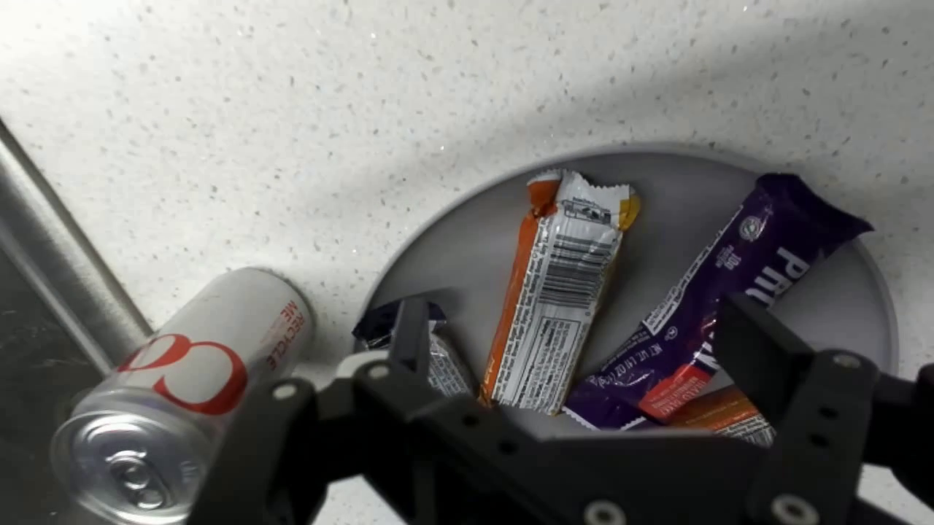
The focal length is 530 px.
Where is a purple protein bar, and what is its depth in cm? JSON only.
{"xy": [786, 230], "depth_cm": 20.7}
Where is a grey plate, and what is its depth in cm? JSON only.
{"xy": [452, 265], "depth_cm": 24.9}
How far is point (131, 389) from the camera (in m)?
0.18
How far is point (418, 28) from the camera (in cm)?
21.1
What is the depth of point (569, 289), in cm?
23.3
